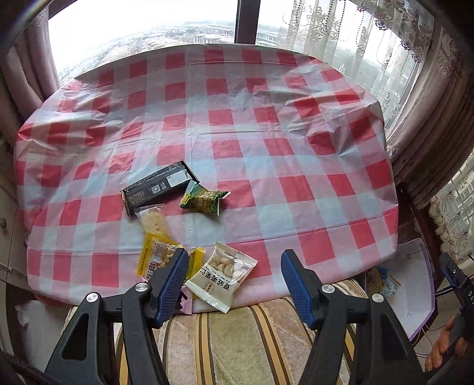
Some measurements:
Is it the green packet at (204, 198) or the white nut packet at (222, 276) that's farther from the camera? The green packet is the more distant one.
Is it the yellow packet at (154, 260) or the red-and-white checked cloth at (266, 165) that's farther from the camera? The red-and-white checked cloth is the more distant one.
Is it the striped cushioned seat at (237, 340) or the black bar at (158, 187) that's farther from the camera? The black bar is the more distant one.
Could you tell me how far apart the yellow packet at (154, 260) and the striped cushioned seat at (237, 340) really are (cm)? It's about 15.1cm.
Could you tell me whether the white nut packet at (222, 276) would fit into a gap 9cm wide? Yes.
